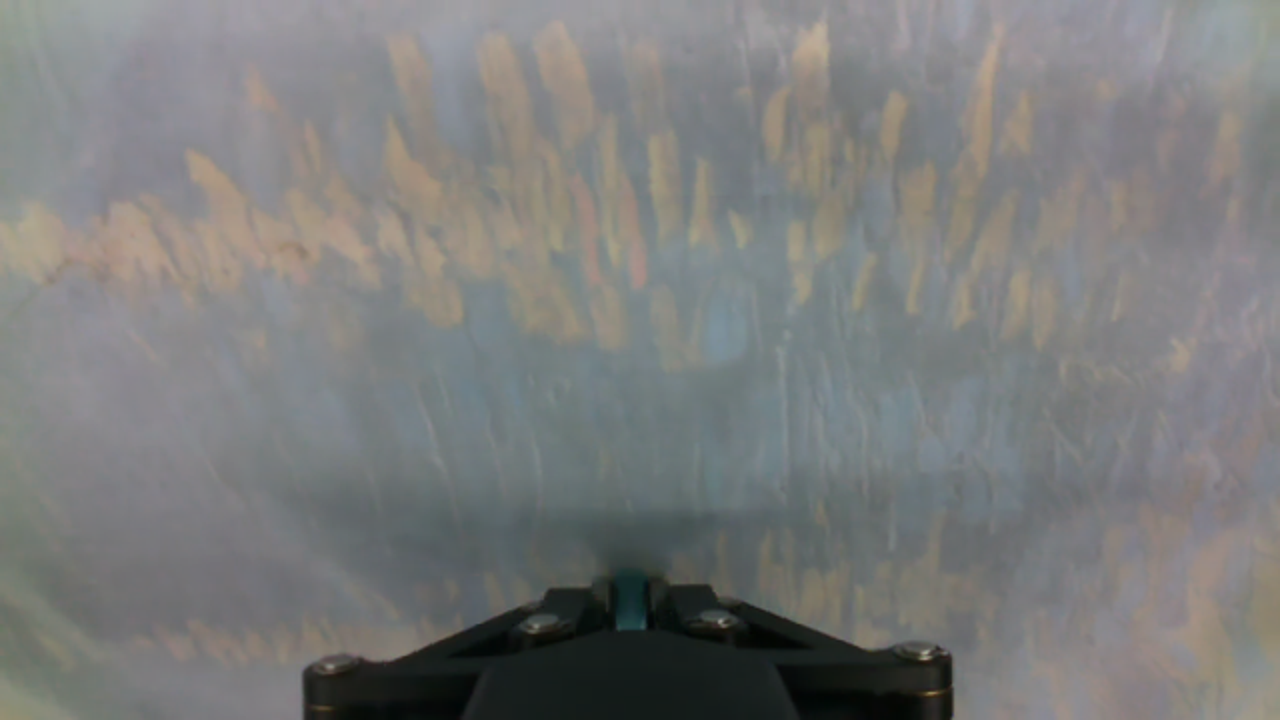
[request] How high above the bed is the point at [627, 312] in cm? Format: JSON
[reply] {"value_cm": 0.0}
